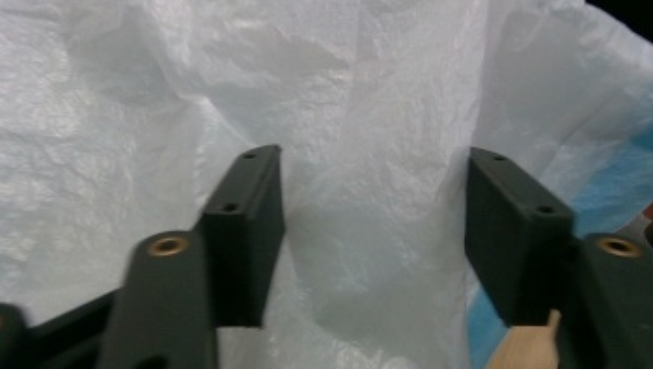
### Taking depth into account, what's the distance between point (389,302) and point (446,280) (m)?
Approximately 0.016 m.

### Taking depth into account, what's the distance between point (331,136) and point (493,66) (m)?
Approximately 0.055 m.

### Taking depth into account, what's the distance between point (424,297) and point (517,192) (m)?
Approximately 0.040 m.

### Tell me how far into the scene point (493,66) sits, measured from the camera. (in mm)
124 mm from the camera.

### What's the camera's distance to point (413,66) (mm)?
Estimated at 118 mm.

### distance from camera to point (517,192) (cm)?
The depth is 8.0 cm.

